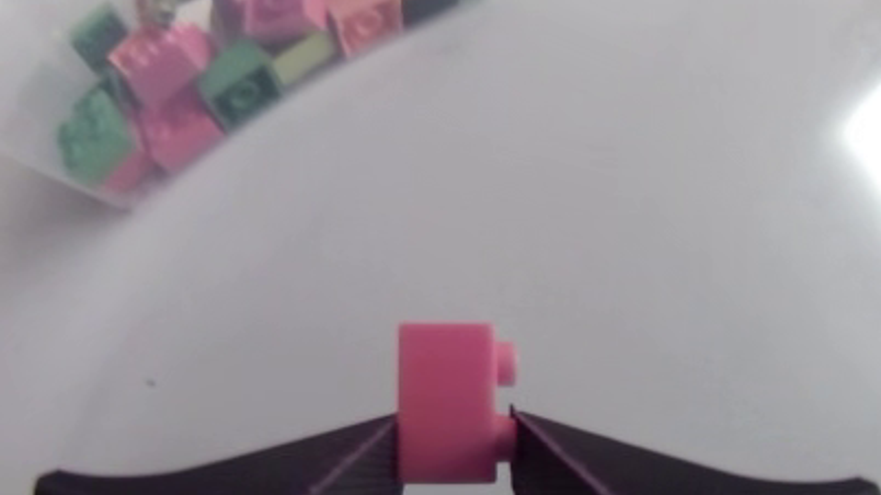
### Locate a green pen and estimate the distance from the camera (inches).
I don't see any green pen in this image.

### Do you see a pink duplo brick anywhere? True or false?
true

